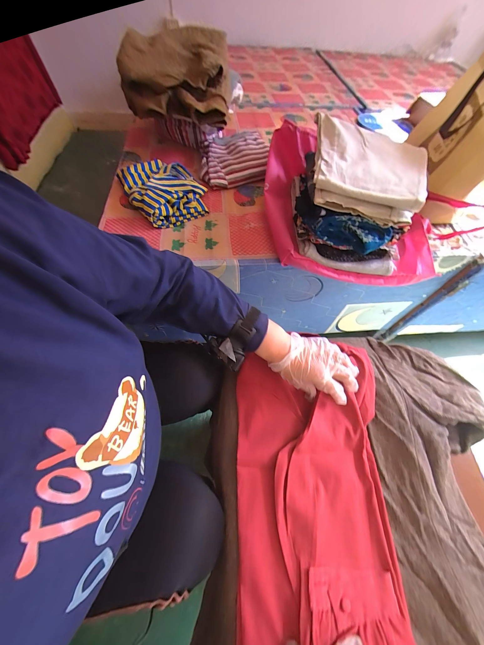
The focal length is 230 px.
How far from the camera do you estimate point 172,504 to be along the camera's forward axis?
0.354 meters

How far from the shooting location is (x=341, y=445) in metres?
0.410

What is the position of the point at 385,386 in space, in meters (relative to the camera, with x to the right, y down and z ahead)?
(0.284, 0.127, 0.456)

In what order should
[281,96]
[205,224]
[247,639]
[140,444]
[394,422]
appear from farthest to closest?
1. [281,96]
2. [205,224]
3. [394,422]
4. [247,639]
5. [140,444]

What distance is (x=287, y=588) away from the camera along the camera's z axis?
0.328 meters

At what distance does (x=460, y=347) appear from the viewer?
1006 mm

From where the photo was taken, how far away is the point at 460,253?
590 mm

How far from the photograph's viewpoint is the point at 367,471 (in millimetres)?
398

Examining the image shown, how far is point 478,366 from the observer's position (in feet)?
3.195

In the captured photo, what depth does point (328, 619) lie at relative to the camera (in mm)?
312

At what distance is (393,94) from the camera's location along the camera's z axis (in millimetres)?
1133

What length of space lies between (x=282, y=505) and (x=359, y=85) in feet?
5.595

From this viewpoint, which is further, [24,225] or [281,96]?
[281,96]

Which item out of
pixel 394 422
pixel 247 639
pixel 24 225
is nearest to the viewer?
pixel 24 225

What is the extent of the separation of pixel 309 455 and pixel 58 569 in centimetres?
33.8

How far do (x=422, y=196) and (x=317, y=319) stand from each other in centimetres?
43.4

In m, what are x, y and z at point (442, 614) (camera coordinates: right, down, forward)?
(0.283, 0.412, 0.325)

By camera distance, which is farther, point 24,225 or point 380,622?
point 380,622

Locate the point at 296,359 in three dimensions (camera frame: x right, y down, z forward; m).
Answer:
(0.093, 0.063, 0.391)

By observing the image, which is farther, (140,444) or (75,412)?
(140,444)

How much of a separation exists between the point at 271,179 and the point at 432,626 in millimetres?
894

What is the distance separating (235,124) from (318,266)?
3.020 feet

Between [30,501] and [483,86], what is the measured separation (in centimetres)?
98.5
